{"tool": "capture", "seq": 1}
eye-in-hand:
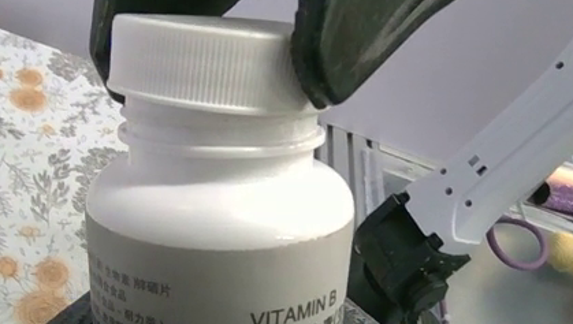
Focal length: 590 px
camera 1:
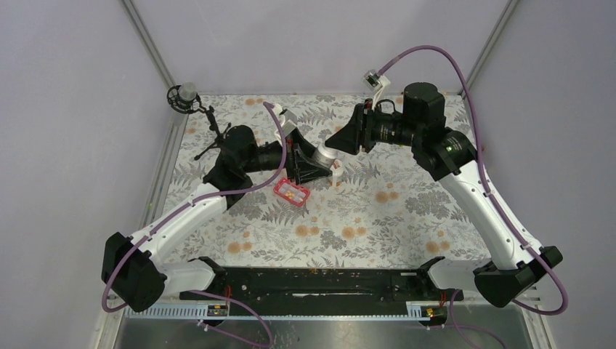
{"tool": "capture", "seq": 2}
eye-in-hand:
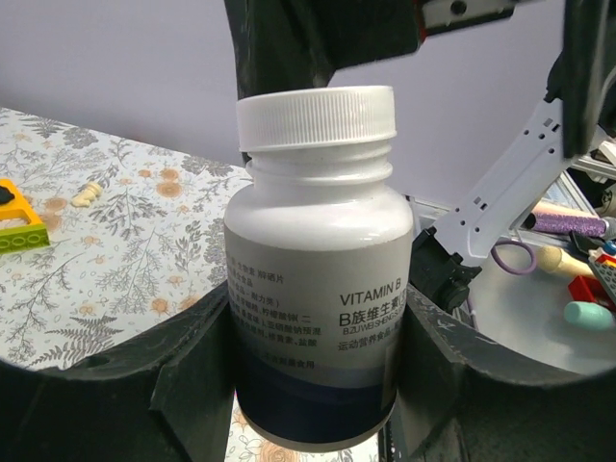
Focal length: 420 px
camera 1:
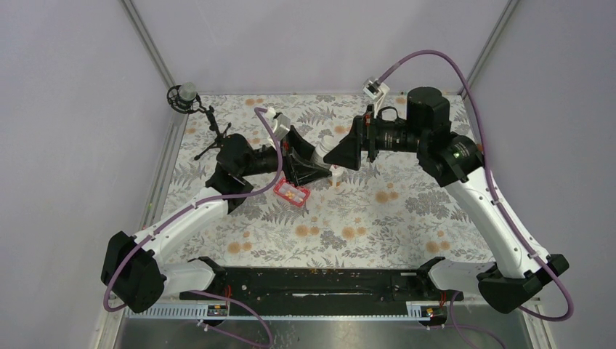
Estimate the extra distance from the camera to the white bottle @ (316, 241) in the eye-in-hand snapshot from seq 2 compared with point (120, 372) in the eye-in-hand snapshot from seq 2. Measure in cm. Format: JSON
{"value_cm": 2.7}
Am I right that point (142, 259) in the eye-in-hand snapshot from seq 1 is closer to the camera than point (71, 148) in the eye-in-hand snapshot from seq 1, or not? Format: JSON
{"value": true}
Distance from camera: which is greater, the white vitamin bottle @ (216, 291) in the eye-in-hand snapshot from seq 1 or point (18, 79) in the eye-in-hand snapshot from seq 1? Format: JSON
{"value": "point (18, 79) in the eye-in-hand snapshot from seq 1"}
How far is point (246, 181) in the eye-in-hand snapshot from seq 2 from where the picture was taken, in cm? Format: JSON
{"value_cm": 74.9}
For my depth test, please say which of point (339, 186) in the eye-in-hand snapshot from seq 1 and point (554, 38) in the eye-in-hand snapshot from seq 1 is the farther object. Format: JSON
{"value": "point (554, 38) in the eye-in-hand snapshot from seq 1"}
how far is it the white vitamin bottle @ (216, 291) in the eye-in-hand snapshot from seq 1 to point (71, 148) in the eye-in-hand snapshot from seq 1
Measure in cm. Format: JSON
{"value_cm": 57.1}
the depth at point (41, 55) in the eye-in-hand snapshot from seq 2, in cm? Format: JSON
{"value_cm": 71.1}
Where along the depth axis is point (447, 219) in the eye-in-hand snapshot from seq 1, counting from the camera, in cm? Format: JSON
{"value_cm": 47.7}
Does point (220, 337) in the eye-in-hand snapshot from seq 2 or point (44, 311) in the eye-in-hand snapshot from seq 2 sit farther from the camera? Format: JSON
{"value": "point (44, 311) in the eye-in-hand snapshot from seq 2"}
